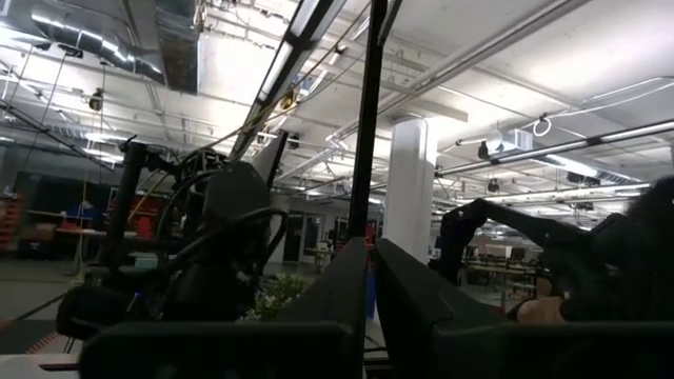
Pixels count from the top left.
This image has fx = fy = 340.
Which one is closer up, the point at <580, 155> or the point at <167, 16>?
point at <167, 16>

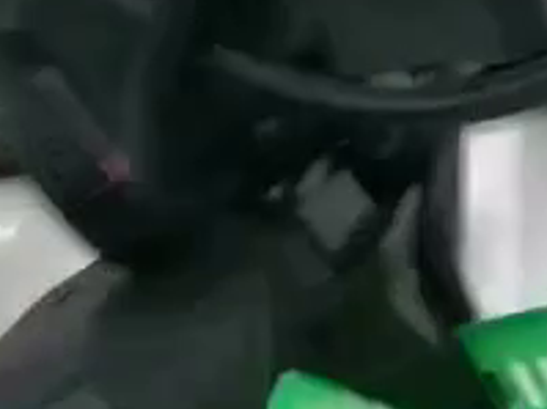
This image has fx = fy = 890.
Which one is closer up, the point at <48, 388> or the point at <270, 242>?
point at <48, 388>

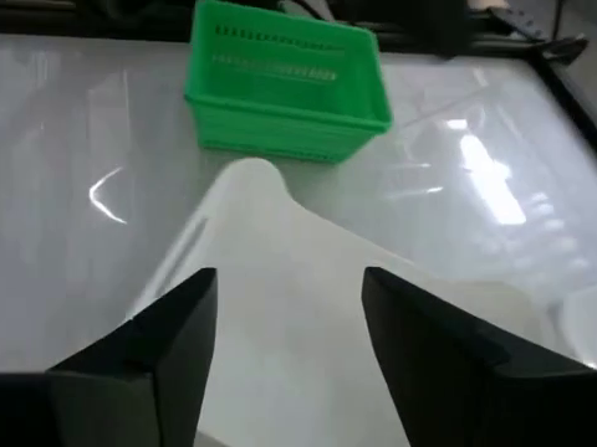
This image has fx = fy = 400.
Which one is closer up, the point at <158, 282> or the point at <510, 148>?
point at <158, 282>

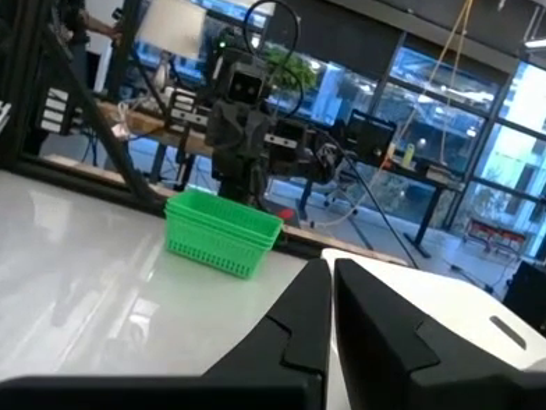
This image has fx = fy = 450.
Which one is closer up, the point at <159, 194> or the point at <492, 175>?
point at <159, 194>

